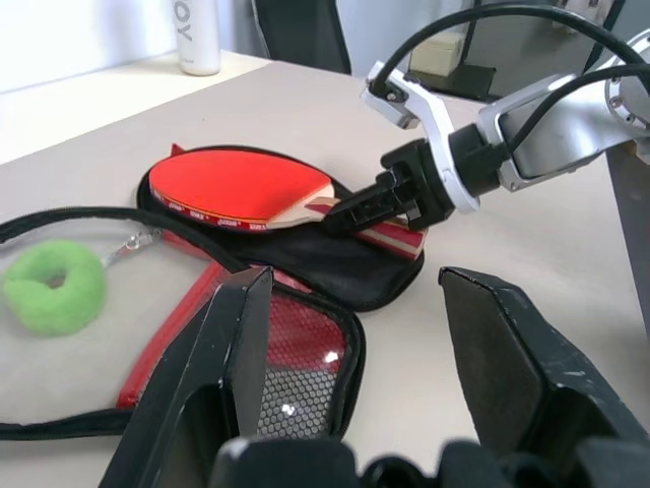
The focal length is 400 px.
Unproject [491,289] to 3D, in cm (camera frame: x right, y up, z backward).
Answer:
(3.3, -0.9, -7.9)

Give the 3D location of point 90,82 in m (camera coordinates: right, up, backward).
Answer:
(-0.350, 0.245, -0.593)

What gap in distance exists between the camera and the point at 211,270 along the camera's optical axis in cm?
27.0

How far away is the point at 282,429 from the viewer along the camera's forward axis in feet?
0.62

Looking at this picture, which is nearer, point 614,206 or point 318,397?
point 318,397

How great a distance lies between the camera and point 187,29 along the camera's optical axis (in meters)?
0.64

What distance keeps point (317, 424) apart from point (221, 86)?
587 millimetres

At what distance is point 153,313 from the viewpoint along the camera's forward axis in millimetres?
245

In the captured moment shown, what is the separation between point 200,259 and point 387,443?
17.5 centimetres

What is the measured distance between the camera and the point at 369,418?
202mm

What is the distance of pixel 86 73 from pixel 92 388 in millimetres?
588

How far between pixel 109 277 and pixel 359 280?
0.550 ft

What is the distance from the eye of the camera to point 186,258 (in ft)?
0.94

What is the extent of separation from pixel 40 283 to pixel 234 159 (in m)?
0.21

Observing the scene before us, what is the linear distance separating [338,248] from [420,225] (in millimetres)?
64

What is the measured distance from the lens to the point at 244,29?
33.99 inches

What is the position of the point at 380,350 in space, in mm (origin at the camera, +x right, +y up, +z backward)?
(34, -63, -238)

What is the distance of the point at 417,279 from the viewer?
29.1cm

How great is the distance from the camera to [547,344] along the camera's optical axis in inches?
2.60

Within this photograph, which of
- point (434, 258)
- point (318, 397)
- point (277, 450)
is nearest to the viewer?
point (277, 450)

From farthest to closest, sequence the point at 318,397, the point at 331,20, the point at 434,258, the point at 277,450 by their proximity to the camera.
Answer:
1. the point at 331,20
2. the point at 434,258
3. the point at 318,397
4. the point at 277,450

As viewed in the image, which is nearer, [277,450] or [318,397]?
[277,450]

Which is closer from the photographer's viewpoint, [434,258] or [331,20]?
[434,258]
